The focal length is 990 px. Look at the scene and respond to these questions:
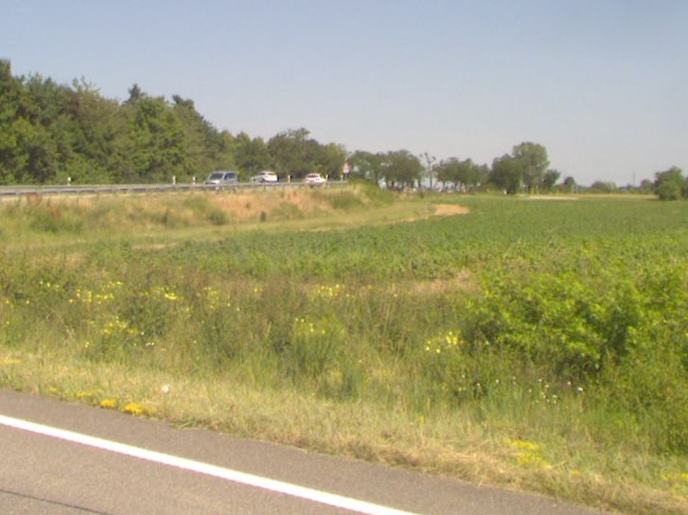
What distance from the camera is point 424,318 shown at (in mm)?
10788

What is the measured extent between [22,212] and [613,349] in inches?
1719

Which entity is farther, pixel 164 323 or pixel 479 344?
pixel 164 323

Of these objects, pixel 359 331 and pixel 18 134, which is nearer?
pixel 359 331

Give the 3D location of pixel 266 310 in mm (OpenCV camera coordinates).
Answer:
(-840, 529, 10571)

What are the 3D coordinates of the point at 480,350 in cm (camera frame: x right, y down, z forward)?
(126, 84, 989)

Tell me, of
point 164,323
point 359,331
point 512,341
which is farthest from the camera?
point 164,323

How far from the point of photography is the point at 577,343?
8.51 meters

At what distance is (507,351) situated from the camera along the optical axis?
9.63 meters

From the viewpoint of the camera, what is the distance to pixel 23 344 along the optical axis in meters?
10.9

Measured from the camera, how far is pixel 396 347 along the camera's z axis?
10094mm

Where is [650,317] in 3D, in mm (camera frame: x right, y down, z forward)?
(2366, 433, 8331)

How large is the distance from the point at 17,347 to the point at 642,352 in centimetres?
640

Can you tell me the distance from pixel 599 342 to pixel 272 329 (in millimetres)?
3280

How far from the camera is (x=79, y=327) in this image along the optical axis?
11.1 meters

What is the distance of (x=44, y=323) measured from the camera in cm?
1155

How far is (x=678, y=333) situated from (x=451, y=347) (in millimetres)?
2013

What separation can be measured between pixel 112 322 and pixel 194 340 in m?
0.90

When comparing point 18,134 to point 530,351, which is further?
point 18,134

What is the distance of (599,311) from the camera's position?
27.9 feet

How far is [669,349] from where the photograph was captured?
917 centimetres

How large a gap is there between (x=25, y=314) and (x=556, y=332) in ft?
20.9

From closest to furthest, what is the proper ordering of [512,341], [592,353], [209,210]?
[592,353], [512,341], [209,210]
